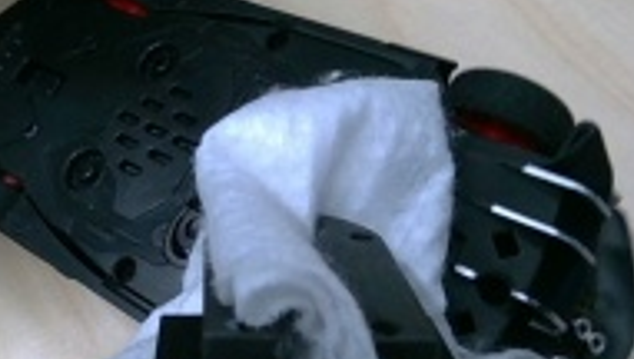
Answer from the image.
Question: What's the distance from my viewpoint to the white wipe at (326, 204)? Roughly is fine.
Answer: 0.10 metres.

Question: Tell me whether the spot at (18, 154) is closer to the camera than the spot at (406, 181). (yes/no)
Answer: No.

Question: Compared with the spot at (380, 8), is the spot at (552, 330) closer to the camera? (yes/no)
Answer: Yes.

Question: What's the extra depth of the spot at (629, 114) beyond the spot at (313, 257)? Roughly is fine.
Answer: 0.08 metres.

